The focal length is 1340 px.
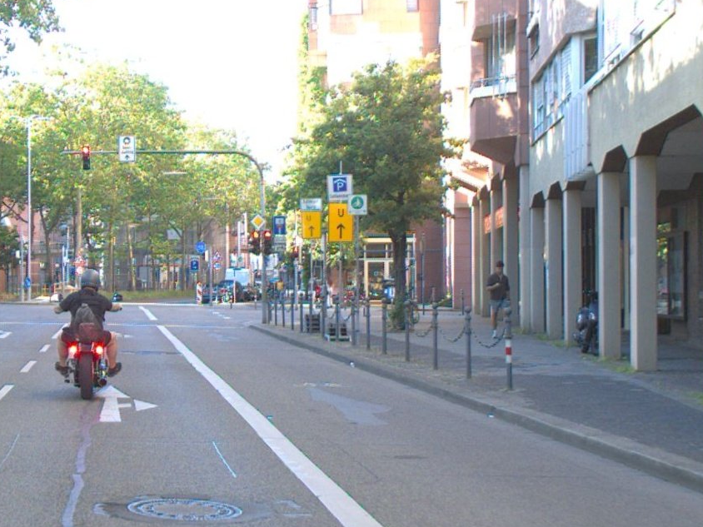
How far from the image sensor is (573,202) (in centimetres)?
2878

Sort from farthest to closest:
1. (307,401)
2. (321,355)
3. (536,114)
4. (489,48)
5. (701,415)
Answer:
(489,48)
(536,114)
(321,355)
(307,401)
(701,415)

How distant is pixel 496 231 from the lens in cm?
4593

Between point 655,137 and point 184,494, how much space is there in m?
12.5

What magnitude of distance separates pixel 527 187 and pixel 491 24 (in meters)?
4.48

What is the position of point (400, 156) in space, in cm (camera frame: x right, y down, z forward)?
(127, -268, 3605)

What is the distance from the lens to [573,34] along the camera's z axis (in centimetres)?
2865

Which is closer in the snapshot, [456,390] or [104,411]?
[104,411]

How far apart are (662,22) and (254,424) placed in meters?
8.98

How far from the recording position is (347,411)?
1673 cm

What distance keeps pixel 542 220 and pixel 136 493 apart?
26.6 m

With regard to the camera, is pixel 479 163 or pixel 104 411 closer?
pixel 104 411

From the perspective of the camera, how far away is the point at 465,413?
17085mm

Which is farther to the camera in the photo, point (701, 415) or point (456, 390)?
point (456, 390)

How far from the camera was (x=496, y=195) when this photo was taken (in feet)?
151

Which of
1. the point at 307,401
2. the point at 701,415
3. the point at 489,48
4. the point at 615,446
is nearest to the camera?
the point at 615,446

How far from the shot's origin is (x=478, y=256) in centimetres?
5583

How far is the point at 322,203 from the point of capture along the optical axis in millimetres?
37338

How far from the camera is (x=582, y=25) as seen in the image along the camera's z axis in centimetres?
2851

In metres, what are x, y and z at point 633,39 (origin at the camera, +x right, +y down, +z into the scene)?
(4.40, -3.36, 21.88)

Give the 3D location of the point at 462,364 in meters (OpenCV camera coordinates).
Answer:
(1.96, 1.71, 24.28)

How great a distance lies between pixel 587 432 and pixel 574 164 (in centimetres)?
1369

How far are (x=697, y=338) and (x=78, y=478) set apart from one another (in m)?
22.1
